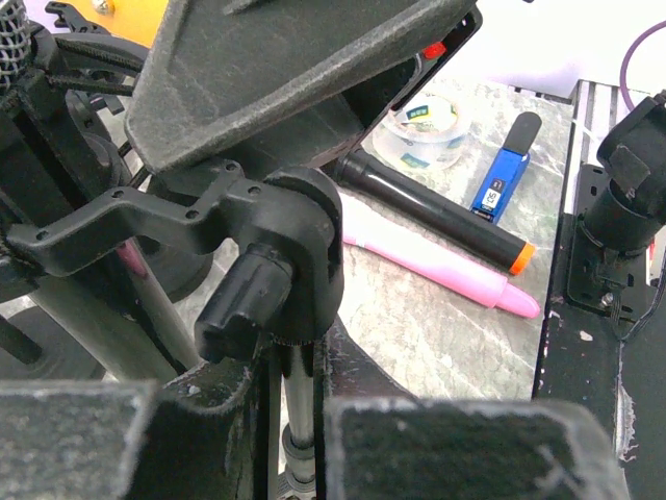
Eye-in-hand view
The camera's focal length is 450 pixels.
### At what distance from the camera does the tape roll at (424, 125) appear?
20.8 in

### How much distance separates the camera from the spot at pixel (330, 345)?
4.0 in

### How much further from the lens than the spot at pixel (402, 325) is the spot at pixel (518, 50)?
9.1 in

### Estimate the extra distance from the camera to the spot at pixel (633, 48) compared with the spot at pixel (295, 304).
19.4 in

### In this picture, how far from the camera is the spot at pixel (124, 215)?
4.8 in

